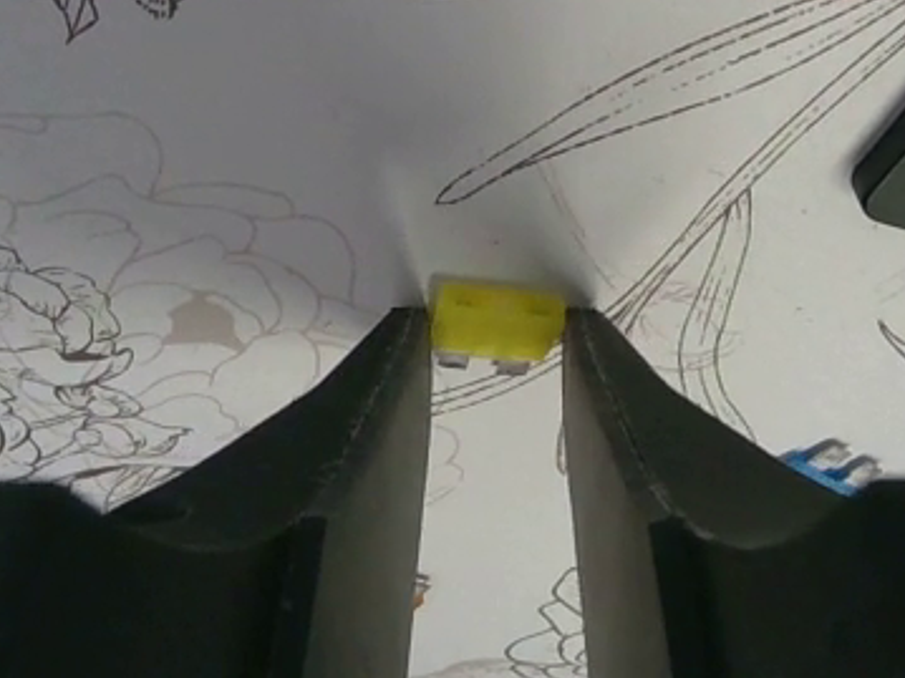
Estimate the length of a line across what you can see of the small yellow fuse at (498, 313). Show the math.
True size ≈ 1.1 cm
Opposite edges: (493, 359), (502, 287)
Size in the image = √((502 - 493)² + (359 - 287)²) = 73 px
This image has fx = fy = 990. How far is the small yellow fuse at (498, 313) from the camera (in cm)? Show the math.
Depth = focal length × true size / size in the image = 990 × 1.1 / 73 = 14.9 cm
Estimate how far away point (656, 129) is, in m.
0.125
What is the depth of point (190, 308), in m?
0.148
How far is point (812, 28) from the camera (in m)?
0.114
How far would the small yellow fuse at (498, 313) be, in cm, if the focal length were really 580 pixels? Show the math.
Depth = focal length × true size / size in the image = 580 × 1.1 / 73 = 8.7 cm
